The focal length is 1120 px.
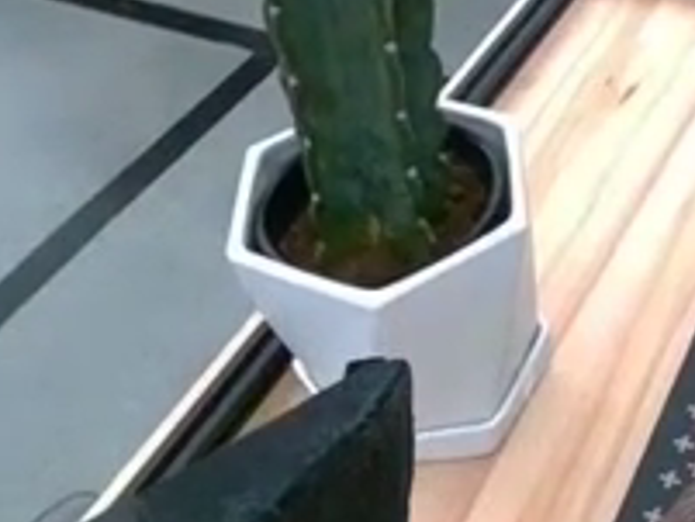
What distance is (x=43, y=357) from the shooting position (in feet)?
6.221

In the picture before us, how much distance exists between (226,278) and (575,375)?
138.8 centimetres

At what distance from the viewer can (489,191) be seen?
52.2 centimetres

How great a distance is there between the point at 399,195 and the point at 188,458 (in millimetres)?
183

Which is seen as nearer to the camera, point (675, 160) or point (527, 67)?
point (675, 160)

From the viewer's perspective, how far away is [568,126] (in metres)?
0.745

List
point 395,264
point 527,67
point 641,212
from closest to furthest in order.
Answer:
point 395,264 → point 641,212 → point 527,67

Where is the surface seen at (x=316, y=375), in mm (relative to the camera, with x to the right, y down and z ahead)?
(-12, 55, 562)

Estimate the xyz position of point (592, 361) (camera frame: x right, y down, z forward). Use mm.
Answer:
(133, 55, 602)

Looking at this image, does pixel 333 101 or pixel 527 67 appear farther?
pixel 527 67

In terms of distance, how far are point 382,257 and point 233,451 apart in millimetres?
428

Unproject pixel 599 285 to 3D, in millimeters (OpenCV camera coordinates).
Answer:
(146, 15, 640)

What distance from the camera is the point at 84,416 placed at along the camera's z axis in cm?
180.0

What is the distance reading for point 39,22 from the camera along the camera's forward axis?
2.589 metres

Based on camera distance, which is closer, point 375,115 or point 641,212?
point 375,115

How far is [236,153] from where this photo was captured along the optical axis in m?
2.178

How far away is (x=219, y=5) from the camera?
2545mm

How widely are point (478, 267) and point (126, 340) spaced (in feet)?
4.802

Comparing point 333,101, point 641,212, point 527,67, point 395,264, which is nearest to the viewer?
point 333,101

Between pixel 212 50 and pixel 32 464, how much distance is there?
1.003 m

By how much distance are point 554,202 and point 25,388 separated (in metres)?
1.321

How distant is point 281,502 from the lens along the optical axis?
0.263 ft

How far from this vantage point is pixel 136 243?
6.724 ft
